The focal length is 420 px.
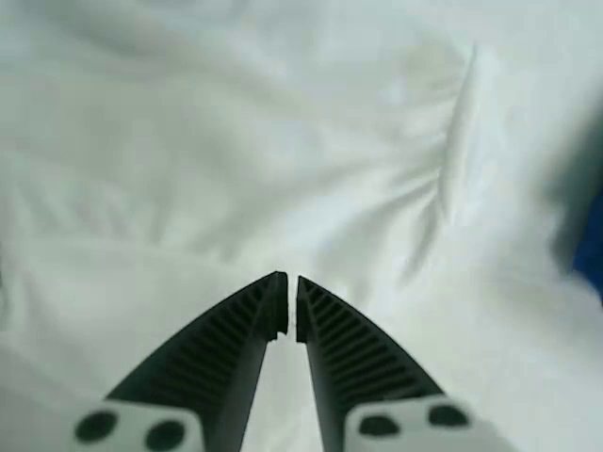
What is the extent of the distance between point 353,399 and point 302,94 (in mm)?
125

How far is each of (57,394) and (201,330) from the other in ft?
0.361

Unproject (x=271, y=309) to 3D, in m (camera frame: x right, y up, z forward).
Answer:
(-0.011, -0.024, 0.121)

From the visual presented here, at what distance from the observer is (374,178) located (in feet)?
0.575

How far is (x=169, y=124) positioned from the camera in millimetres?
170

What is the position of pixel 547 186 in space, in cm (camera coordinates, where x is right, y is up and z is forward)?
(10.0, 1.7, 18.0)

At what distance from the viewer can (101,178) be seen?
0.554 ft

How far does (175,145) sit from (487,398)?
16.8 cm

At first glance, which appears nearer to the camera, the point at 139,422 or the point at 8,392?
the point at 139,422

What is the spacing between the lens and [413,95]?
175mm

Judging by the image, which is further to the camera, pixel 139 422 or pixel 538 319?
pixel 538 319

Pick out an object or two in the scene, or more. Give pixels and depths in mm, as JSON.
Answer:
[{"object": "creased white shirt", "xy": [236, 141], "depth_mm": 171}]

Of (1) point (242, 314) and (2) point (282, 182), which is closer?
(1) point (242, 314)

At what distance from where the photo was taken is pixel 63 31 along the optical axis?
0.546ft

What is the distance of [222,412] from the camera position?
8.1 cm

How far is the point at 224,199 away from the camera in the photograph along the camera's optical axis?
0.564 ft

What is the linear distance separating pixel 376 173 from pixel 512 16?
0.086 metres

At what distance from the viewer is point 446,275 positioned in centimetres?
17.9
